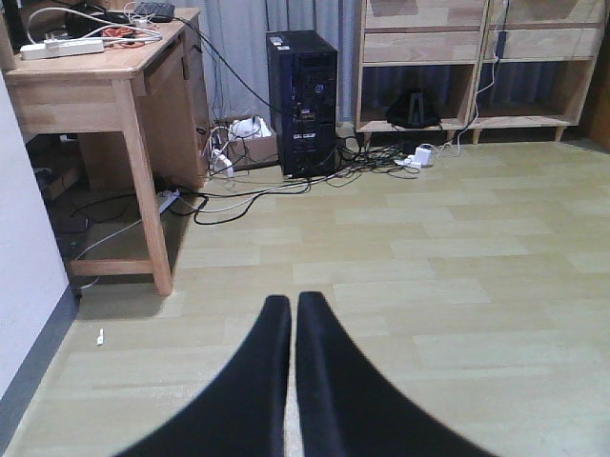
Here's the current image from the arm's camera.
(1) Range to the surface at x=551, y=228? No need to be exact.
Solution: About 1.9m
(2) Range to the surface at x=98, y=192? No need to be exact.
Solution: About 2.2m
(3) Range to the surface at x=359, y=93? No need to be exact.
Solution: About 2.5m
(4) Range to the surface at x=563, y=42? No need to be exact.
Solution: About 2.3m
(5) Range to the surface at x=274, y=176? No need to be exact.
Solution: About 2.3m
(6) Range to the surface at x=368, y=279? No need to be exact.
Solution: About 1.6m
(7) The surface at x=551, y=228 is how far from the surface at x=563, y=42? No need to be exact.
Solution: About 1.1m
